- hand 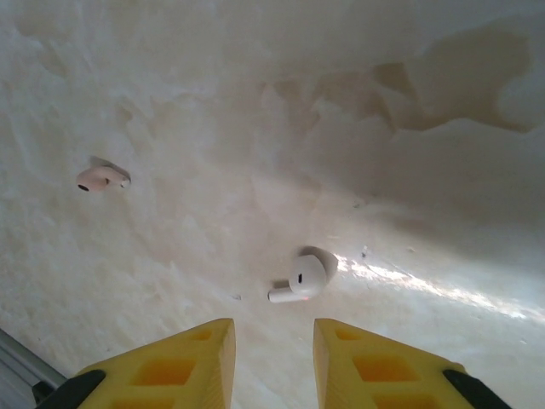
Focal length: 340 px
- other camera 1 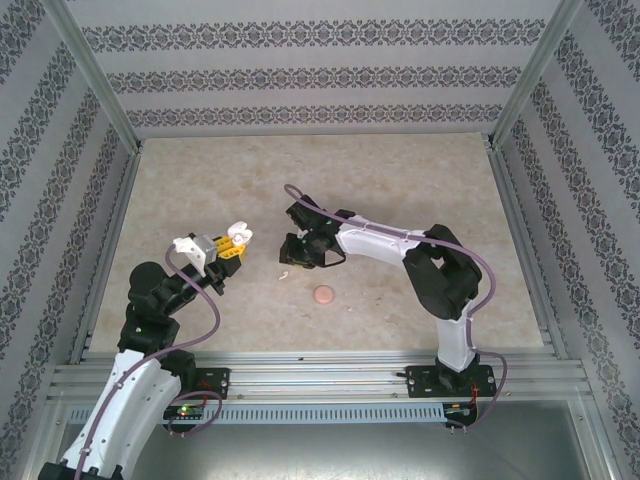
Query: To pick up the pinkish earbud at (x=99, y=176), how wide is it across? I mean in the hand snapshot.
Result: 1.3 cm.
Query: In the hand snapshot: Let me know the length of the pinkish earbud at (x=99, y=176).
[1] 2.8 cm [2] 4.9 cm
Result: 1
